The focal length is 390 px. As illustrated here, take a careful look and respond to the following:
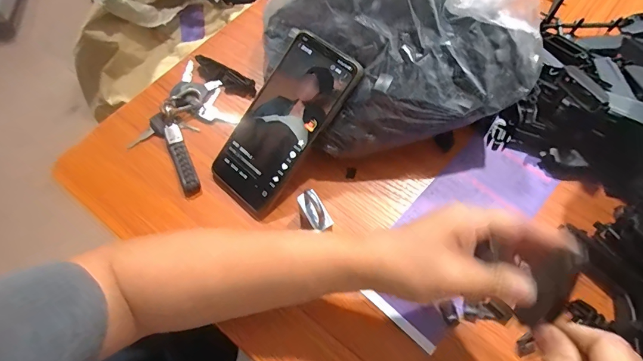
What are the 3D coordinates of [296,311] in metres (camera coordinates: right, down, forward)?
(-0.021, 0.110, 0.332)

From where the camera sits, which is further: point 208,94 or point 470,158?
point 208,94

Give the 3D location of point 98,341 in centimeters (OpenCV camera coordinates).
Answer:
(-14.4, 10.4, 25.5)

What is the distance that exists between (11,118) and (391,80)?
136.6 cm

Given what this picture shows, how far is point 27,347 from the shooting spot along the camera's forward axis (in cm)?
21.9

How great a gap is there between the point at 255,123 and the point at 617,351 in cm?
32.0

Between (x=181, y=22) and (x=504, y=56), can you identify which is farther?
(x=181, y=22)

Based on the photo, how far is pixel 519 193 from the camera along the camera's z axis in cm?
39.4

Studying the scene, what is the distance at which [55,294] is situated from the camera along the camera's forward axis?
0.795ft

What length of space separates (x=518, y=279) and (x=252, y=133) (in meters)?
0.260

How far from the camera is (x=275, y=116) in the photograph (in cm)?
37.7

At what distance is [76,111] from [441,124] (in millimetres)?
1222

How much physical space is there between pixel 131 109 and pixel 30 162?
1225mm

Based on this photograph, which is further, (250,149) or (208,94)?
(208,94)

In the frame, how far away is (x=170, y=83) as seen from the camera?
0.471 m

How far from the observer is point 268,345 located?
32.7 centimetres

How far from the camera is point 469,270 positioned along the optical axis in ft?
0.803

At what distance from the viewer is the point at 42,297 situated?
237 millimetres

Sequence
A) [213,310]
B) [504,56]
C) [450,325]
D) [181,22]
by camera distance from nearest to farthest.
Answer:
[213,310], [450,325], [504,56], [181,22]

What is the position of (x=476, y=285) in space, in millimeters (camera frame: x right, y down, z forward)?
(96, 65, 246)

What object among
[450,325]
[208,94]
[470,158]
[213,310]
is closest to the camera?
[213,310]

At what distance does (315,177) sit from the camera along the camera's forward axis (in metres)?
0.392

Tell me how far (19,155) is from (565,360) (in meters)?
1.628
